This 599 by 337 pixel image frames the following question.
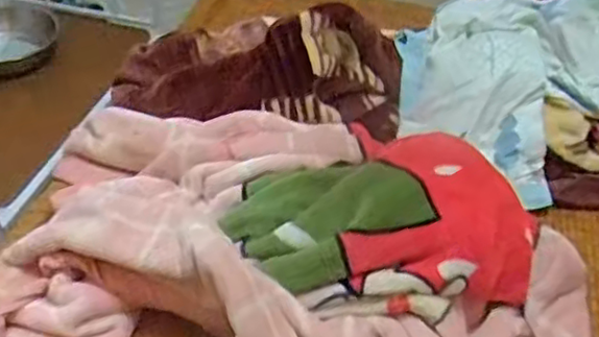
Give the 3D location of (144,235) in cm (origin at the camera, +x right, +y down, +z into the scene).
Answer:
(-21.7, 9.3, 99.7)

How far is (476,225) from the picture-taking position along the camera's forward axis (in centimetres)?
106.7

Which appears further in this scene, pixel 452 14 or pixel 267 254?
pixel 452 14

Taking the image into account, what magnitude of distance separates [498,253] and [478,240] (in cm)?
4.1

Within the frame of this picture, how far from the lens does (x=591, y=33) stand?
58.38 inches

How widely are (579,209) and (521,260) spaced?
41.5cm

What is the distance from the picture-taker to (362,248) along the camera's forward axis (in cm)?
100.7

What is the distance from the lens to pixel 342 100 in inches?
57.30

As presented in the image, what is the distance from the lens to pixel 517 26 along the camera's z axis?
1.414 metres

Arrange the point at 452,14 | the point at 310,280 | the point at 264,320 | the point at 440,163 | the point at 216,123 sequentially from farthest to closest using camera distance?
1. the point at 452,14
2. the point at 216,123
3. the point at 440,163
4. the point at 310,280
5. the point at 264,320

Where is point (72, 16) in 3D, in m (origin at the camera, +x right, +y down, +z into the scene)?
(-0.763, -0.513, 2.364)

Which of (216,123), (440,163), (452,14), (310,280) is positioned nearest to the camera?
(310,280)

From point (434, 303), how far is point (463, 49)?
590 millimetres

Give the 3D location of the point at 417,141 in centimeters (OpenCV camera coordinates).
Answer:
(20.4, -4.7, 121.2)

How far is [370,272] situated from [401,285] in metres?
0.047

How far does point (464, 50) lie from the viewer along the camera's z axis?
4.571 feet

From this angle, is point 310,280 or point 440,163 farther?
point 440,163

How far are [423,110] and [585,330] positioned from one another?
505 mm

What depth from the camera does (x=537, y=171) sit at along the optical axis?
1.332 meters

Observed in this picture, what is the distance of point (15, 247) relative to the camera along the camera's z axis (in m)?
1.072

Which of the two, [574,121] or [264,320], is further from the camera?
[574,121]

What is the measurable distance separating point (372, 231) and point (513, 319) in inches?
10.78

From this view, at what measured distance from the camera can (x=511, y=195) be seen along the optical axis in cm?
111.2
